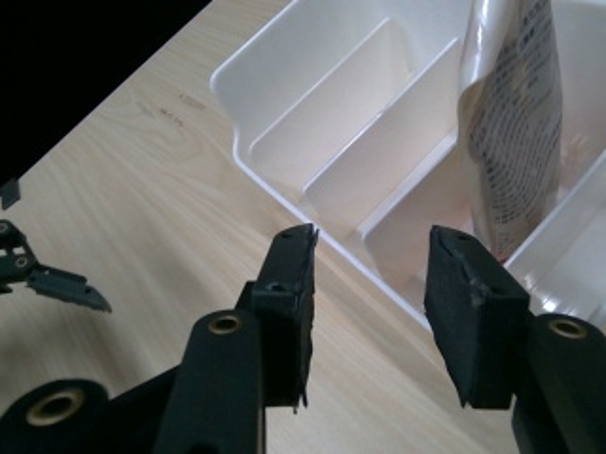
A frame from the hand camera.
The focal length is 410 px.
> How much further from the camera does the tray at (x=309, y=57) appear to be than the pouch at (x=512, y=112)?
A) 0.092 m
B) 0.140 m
B) 0.140 m
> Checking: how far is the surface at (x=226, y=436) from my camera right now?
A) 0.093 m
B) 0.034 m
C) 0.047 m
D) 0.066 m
C) 0.047 m
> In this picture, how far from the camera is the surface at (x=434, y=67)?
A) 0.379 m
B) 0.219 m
B) 0.219 m
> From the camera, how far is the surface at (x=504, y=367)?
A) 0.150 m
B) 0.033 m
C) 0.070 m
C) 0.070 m
